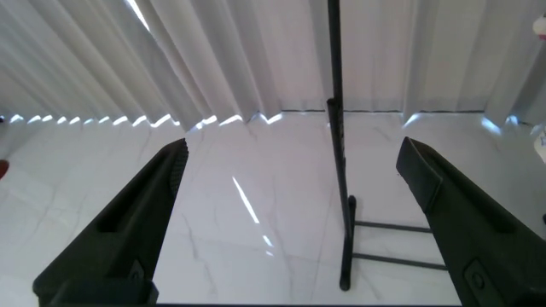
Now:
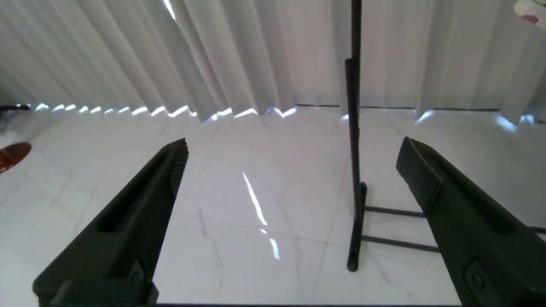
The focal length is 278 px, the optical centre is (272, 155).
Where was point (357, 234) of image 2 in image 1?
[347, 251]
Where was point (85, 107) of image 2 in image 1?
[63, 118]
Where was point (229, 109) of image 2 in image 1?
[214, 117]
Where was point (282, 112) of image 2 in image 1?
[268, 119]
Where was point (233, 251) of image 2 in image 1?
[225, 274]
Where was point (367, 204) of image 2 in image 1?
[356, 218]
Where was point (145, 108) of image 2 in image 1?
[125, 118]
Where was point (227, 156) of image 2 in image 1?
[214, 169]
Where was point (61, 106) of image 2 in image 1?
[38, 117]
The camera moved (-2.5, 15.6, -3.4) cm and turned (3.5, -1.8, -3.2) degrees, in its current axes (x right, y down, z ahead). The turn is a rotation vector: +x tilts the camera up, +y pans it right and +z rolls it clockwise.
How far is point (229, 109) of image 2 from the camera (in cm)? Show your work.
In image 1: (214, 117)
Lens distortion: small
Corrected for the turn = (214, 117) rotated by (-3.5, 1.8, 3.2) degrees = (225, 131)
Disparity in y = 131 - 109 = 22 px
Pixels from centre = 131 - 155 = -24 px
Depth = (focal length * move down - pixels from centre * move ahead) / disparity = (278 * 15.6 - (-24) * (-3.4)) / 22 = (4336.8 - 81.6) / 22 = 4255.2 / 22 = 193.4 cm
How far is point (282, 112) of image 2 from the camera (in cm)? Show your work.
In image 1: (268, 119)
Lens distortion: small
Corrected for the turn = (268, 119) rotated by (-3.5, 1.8, 3.2) degrees = (278, 136)
Disparity in y = 136 - 112 = 24 px
Pixels from centre = 136 - 155 = -19 px
Depth = (focal length * move down - pixels from centre * move ahead) / disparity = (278 * 15.6 - (-19) * (-3.4)) / 24 = (4336.8 - 64.6) / 24 = 4272.2 / 24 = 178.0 cm
